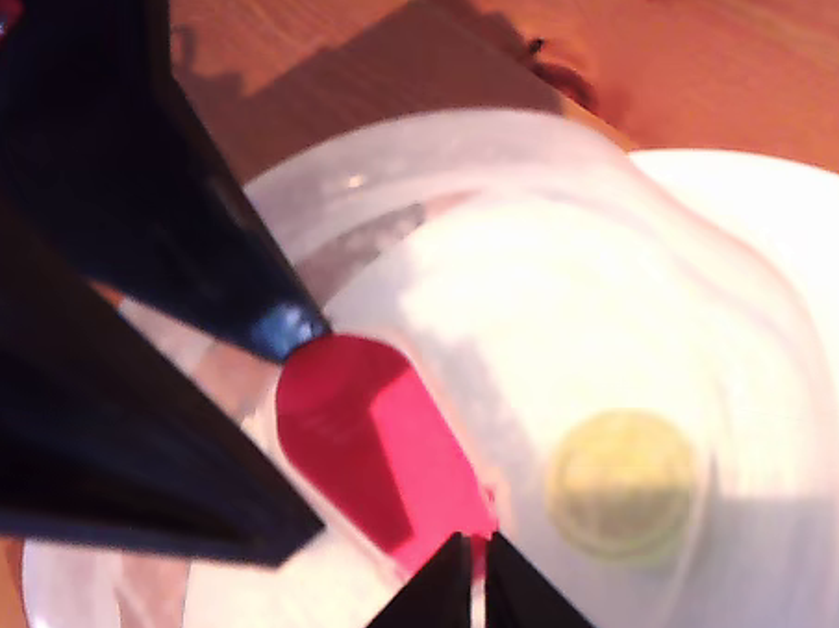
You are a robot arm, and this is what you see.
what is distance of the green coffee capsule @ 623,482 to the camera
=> approx. 19 cm
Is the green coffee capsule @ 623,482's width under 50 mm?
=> yes
